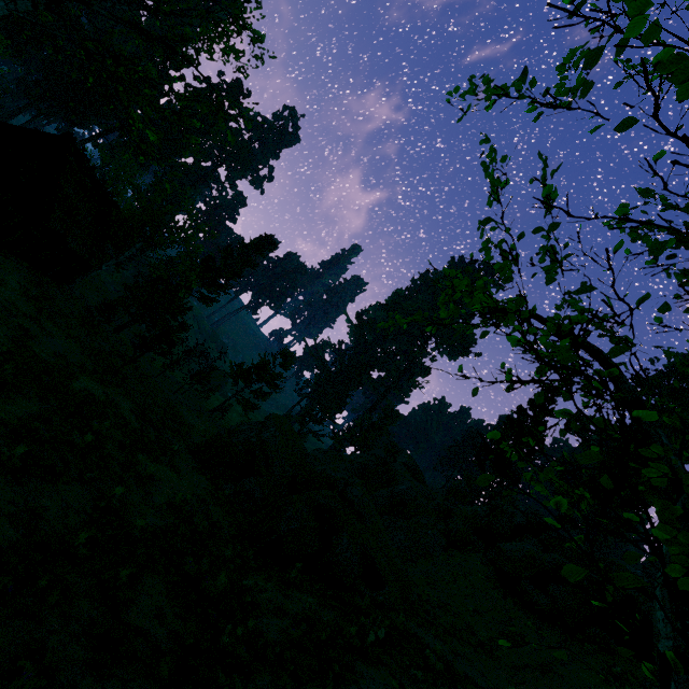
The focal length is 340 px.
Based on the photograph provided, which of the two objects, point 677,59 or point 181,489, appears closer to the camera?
point 677,59

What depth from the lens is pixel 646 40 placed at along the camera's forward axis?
1947 mm

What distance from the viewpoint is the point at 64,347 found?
1861 centimetres

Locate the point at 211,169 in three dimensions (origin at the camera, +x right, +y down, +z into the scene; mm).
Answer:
(-28969, -38118, 75062)

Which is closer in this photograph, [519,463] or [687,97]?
[687,97]

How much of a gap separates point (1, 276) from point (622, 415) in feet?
87.4

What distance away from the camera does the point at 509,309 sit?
2.96 metres

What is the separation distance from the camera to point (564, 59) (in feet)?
9.97

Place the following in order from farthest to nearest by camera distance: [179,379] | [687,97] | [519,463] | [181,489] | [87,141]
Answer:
[87,141], [179,379], [181,489], [519,463], [687,97]

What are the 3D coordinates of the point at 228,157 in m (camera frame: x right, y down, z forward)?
(-25.13, -40.56, 74.81)

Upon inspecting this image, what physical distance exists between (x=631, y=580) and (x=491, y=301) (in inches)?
84.9

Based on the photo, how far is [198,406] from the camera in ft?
167

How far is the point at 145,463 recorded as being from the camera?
41.8ft

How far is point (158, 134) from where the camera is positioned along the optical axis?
1831 cm

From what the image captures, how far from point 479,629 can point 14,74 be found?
123 m

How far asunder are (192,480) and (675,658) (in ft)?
55.0

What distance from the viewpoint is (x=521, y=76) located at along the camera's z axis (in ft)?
10.4

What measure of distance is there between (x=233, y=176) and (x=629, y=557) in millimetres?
86982

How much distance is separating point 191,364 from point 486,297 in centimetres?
7621

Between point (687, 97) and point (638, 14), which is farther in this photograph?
point (687, 97)

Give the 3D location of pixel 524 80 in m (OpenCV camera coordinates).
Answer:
(1.66, -2.43, 3.17)

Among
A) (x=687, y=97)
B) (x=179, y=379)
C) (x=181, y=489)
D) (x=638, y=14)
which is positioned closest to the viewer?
(x=638, y=14)

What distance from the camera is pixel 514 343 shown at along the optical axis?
9.73 feet
